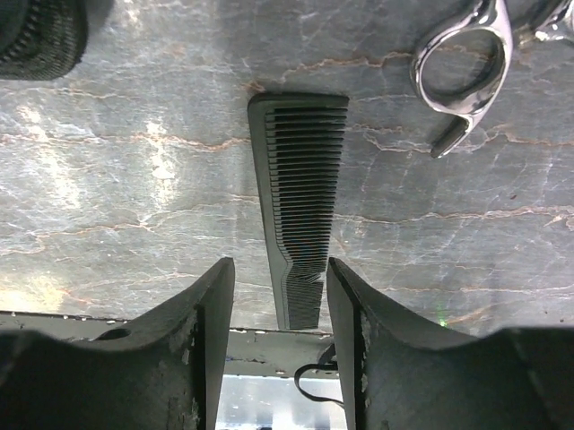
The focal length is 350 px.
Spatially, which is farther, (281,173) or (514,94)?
(281,173)

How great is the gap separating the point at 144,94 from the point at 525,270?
193 mm

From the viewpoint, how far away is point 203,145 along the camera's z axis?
114mm

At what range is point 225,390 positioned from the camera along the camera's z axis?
0.39m

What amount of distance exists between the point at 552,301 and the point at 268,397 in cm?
32.6

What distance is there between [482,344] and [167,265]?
0.526 feet

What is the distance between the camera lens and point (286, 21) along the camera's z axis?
0.271 feet

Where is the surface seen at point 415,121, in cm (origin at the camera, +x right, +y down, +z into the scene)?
(3.9, -2.8, 10.5)

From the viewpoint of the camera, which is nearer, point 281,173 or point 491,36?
point 491,36

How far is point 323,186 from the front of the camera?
0.13 meters

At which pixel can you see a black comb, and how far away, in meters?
(300, 205), 0.135 meters

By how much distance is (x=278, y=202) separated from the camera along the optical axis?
133 mm

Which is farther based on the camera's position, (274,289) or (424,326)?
(274,289)

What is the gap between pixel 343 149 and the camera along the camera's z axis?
0.11 m

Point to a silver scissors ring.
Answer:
[463,72]

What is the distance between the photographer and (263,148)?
113mm

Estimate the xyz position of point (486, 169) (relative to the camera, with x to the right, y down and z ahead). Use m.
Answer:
(0.070, -0.016, 0.121)

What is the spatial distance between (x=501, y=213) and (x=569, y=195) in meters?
0.02

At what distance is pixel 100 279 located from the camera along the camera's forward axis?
7.46 inches
